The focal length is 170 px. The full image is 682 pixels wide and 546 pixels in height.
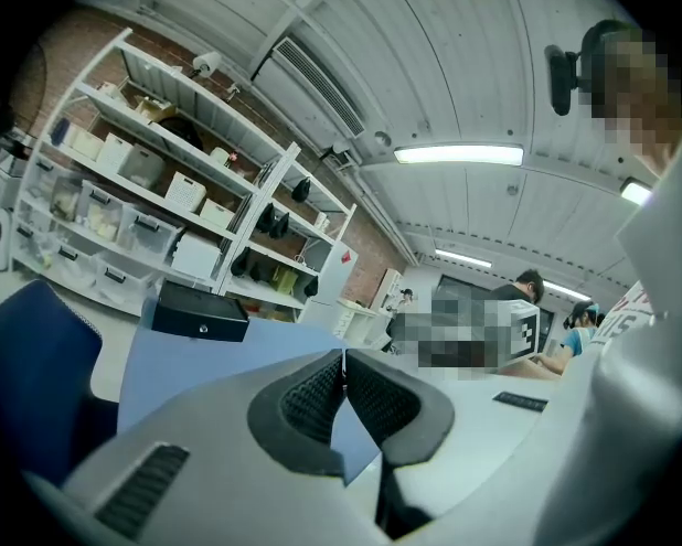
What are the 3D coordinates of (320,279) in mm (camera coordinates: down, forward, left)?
(79, 1967, 243)

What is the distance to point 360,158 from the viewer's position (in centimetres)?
201.7

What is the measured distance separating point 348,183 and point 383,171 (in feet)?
1.941

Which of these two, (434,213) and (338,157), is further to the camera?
(434,213)

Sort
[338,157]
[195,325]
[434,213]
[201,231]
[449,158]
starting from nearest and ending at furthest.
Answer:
1. [195,325]
2. [449,158]
3. [201,231]
4. [338,157]
5. [434,213]

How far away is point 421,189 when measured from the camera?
2.297 m

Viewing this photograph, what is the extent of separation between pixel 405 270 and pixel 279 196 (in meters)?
4.331

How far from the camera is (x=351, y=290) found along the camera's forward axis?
11.551 ft

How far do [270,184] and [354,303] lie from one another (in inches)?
90.57

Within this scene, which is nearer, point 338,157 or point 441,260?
point 338,157

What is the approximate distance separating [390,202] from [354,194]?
86.6cm

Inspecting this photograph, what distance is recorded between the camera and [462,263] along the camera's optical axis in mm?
3935

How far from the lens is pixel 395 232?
327.3cm

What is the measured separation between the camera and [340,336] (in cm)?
281.0

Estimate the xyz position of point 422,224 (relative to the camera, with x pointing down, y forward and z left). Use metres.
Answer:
(-1.037, 3.283, -1.738)

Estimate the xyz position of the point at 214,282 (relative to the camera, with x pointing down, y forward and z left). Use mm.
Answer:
(84, 1139, 1002)

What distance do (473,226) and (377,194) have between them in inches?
73.45

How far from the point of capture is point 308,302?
189.1 cm

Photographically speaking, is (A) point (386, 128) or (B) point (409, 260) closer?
(A) point (386, 128)

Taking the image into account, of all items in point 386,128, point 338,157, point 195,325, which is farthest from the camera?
point 338,157

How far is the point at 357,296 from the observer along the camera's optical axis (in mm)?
3710

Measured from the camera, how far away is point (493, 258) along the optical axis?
284.8cm

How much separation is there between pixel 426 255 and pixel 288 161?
4.668 m
